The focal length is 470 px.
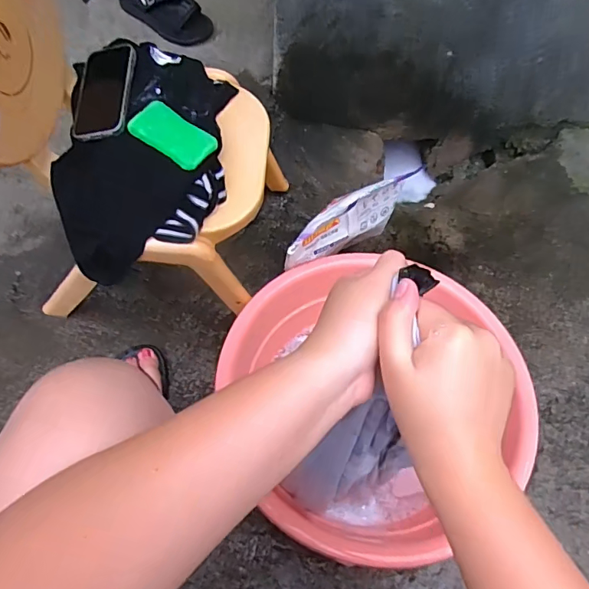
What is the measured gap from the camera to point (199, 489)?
0.806ft

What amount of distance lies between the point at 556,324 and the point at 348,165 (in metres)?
0.537

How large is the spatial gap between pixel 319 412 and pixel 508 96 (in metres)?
0.985

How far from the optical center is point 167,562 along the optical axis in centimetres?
24.3

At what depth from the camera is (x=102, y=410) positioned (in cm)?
29.5

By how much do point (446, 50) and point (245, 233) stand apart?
0.534 m

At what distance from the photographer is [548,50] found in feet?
2.992

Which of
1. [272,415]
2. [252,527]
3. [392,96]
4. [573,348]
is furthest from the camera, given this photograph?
[392,96]

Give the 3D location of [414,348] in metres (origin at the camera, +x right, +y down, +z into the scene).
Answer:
(0.072, 0.032, 0.279)

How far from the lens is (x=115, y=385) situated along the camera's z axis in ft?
1.006

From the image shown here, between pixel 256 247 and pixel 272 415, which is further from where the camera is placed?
pixel 256 247

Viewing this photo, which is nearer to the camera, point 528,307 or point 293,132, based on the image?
point 528,307

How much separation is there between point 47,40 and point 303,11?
452 millimetres

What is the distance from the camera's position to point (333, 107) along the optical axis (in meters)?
1.001

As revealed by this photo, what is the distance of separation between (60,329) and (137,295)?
0.450 ft

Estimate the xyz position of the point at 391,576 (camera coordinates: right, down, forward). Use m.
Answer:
(0.140, 0.405, 0.673)

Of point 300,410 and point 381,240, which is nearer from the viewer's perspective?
point 300,410

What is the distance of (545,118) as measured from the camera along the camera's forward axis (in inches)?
41.19

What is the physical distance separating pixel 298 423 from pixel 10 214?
83.5 centimetres

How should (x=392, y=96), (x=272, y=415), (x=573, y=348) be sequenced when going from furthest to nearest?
(x=392, y=96), (x=573, y=348), (x=272, y=415)

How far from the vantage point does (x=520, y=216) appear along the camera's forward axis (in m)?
0.974

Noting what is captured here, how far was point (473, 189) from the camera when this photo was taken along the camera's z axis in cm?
109.4

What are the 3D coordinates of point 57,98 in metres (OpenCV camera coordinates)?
(-0.301, -0.249, 0.597)
